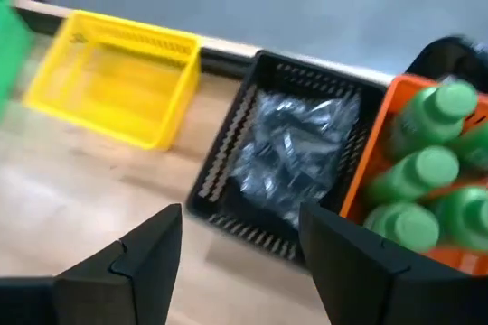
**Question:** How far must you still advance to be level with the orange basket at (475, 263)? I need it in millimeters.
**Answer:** About 85 millimeters.

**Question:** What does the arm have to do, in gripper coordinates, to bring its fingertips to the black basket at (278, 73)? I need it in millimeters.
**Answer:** Right 44 millimeters, up 39 millimeters, forward 173 millimeters.

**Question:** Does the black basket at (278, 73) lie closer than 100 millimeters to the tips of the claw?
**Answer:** No.

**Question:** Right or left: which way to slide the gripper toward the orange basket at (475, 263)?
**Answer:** Right.

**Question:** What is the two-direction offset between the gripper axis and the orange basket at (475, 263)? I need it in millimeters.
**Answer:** Right 188 millimeters, down 95 millimeters.

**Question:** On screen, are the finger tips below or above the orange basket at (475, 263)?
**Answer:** Above.

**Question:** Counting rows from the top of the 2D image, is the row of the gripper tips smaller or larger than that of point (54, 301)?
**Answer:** Smaller.

